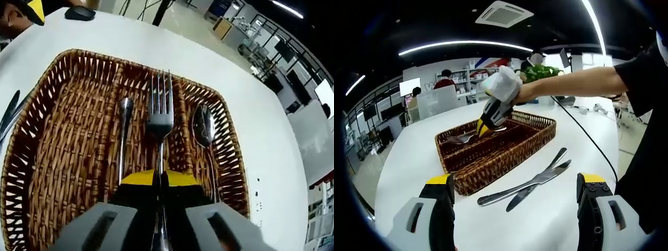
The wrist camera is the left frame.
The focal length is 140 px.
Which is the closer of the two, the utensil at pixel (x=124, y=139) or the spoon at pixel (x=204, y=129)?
The utensil.
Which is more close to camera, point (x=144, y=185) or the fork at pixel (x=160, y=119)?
Point (x=144, y=185).
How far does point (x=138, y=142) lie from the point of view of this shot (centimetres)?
16.4 cm.
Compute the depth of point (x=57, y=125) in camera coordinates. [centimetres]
12.6 cm.
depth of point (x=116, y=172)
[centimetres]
13.6 cm.
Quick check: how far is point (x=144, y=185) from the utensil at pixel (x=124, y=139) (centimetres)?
8.2 cm.
